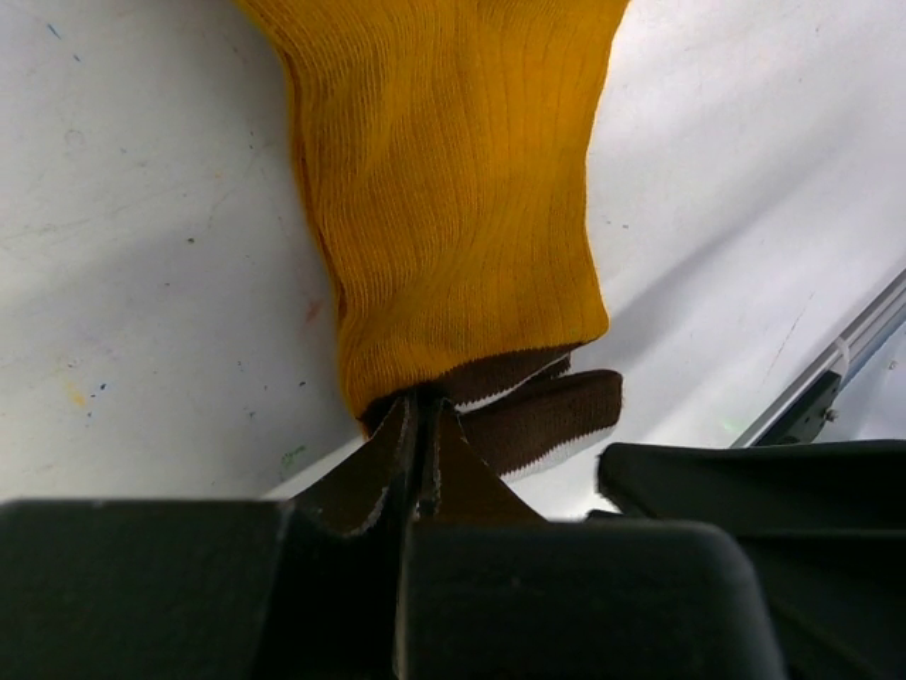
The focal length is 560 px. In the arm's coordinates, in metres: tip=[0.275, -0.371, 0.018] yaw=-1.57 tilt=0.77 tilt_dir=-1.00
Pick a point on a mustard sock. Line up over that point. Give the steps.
Mustard sock: pixel (442, 114)
Spot straight below the gripper: (412, 396)
Error right in the image ~ 0.004 m
Error up in the image ~ 0.074 m
Image right, in the arm's axes = (cos(yaw), sin(yaw)) = (cos(-1.57), sin(-1.57)) = (0.001, -1.000)
Image up, in the arm's axes = (-sin(yaw), cos(yaw)) = (1.000, 0.001)
Move = error right * image right + error up * image up = 0.004 * (0.001, -1.000) + 0.074 * (1.000, 0.001) = (0.074, -0.004) m
Goal = tip + move = (0.275, -0.371) + (0.074, -0.004) = (0.349, -0.375) m
Length of the move = sqrt(0.074**2 + (-0.004)**2) = 0.074 m
Lined up to begin with (within 0.02 m)? 0.074 >= 0.02, so no
